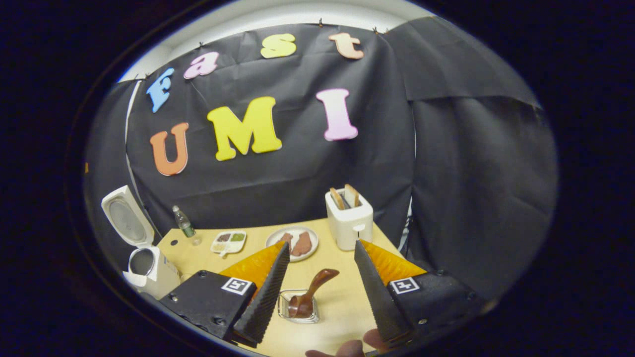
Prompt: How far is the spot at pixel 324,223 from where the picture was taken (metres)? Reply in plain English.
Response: The spot at pixel 324,223 sits 0.662 metres from the camera.

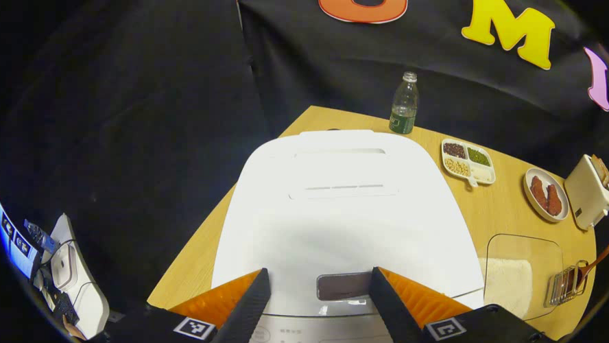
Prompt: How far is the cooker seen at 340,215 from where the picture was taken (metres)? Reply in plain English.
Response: The cooker seen at 340,215 sits 0.191 metres from the camera.

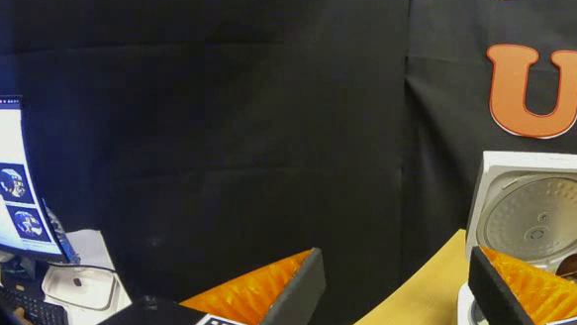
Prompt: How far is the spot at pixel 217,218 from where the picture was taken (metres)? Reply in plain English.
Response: The spot at pixel 217,218 sits 0.764 metres from the camera.

